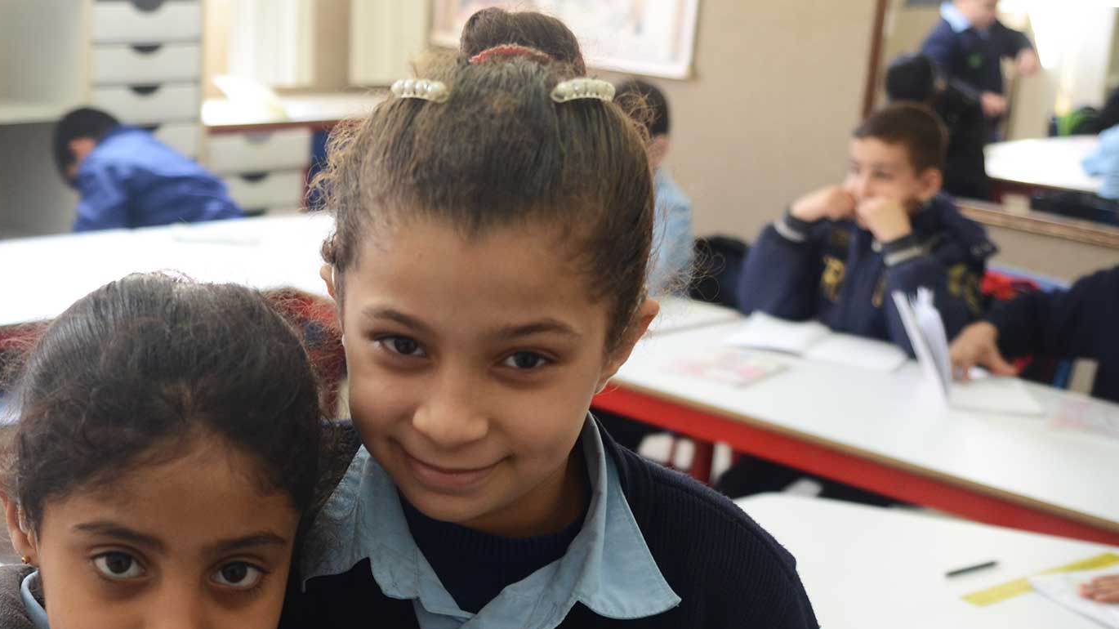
Question: Tell me how far into the scene the open notebook seen at (815, 344) sits, measured from the camera. [centimeters] Return JSON.
Answer: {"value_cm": 329}

